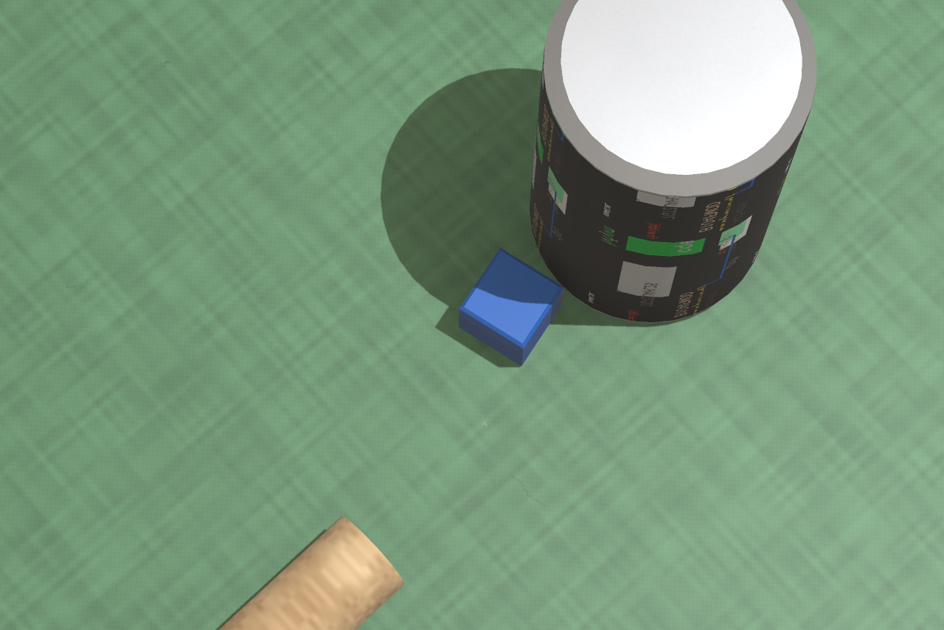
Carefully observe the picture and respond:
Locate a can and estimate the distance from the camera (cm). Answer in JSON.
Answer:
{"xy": [665, 147], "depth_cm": 68.7}

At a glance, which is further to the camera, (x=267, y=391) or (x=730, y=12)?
(x=267, y=391)

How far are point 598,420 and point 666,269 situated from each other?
6.4cm

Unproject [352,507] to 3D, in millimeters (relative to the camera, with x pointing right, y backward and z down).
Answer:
(-33, -787, 52)

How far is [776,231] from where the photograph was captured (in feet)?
2.656

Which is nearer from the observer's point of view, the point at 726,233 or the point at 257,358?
the point at 726,233

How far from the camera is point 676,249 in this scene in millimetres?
730

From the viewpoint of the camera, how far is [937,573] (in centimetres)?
78.4

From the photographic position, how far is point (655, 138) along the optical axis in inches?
27.07

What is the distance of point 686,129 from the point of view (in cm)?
68.8

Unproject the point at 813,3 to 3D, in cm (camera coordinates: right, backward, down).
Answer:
(9.8, -82.8, -8.9)

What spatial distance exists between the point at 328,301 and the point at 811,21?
6.31 inches

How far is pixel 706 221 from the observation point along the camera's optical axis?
2.330 ft

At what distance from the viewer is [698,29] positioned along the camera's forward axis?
0.695 meters

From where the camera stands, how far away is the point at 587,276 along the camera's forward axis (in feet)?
2.538

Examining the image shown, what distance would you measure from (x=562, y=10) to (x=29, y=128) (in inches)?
7.43

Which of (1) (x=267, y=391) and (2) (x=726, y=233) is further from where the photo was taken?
(1) (x=267, y=391)

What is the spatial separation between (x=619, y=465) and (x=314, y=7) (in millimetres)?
159
